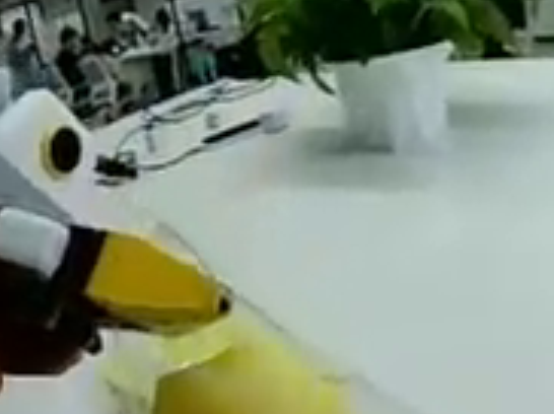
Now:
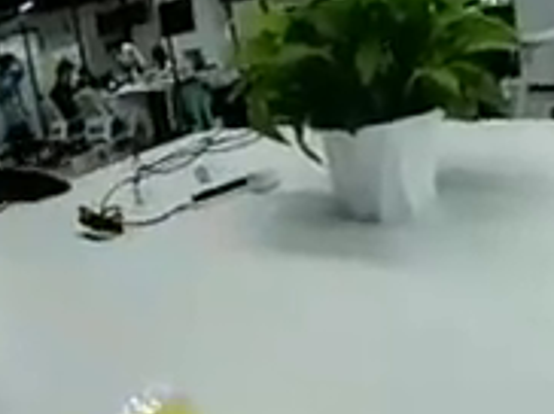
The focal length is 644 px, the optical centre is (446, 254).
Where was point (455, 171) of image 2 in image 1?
[465, 105]
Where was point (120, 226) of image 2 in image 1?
[133, 171]
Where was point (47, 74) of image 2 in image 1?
[49, 43]
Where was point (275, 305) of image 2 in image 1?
[293, 230]
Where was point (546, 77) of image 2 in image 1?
[551, 29]
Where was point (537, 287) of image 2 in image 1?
[549, 203]
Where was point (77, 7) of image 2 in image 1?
out of view
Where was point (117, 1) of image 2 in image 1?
out of view
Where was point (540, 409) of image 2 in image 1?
out of view
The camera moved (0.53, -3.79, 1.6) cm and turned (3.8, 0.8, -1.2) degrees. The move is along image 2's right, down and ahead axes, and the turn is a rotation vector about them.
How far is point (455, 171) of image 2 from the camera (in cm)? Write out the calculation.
Same point in image 1: (465, 105)
Lens distortion: small
Corrected for the turn = (465, 105) rotated by (-3.8, -0.8, 1.2) degrees = (458, 150)
Parallax in y = 150 - 171 = -21 px
Pixels from centre = 150 - 254 = -104 px
Depth = (focal length × move down - pixels from centre × move ahead) / parallax = (644 × (-3.79) - (-104) × 1.6) / (-21) = (-2440.76 - (-166.4)) / (-21) = -2274.36 / (-21) = 108.3 cm
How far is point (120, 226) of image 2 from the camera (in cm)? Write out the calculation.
Same point in image 1: (133, 171)
Lens distortion: too large to triangulate
Depth ≈ 101.9 cm
